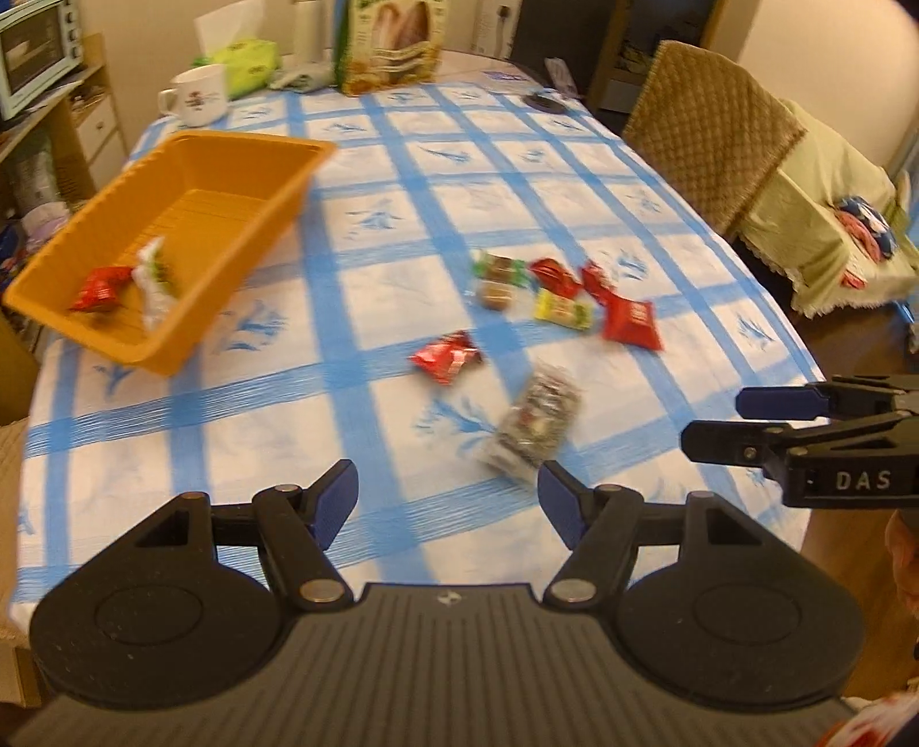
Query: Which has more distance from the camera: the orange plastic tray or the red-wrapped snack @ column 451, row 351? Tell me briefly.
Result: The orange plastic tray is deeper.
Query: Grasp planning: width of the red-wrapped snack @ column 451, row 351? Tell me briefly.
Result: 2.8 cm
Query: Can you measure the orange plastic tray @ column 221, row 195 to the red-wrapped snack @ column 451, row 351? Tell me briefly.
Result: 31.4 cm
